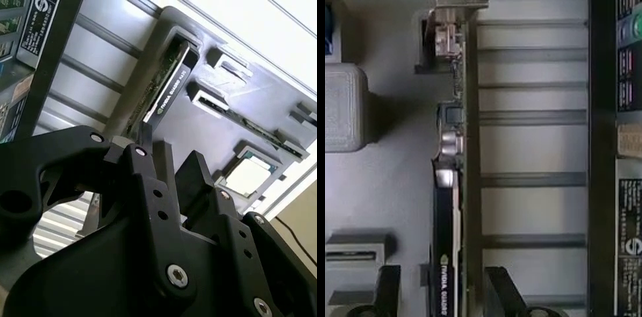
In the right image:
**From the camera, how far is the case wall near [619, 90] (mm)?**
about 278 millimetres

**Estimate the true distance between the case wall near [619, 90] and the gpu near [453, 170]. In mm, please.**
about 120 millimetres

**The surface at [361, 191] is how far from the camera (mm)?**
about 280 millimetres

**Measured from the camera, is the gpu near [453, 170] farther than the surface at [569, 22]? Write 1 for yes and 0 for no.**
0

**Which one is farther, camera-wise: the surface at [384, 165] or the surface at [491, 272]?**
the surface at [384, 165]

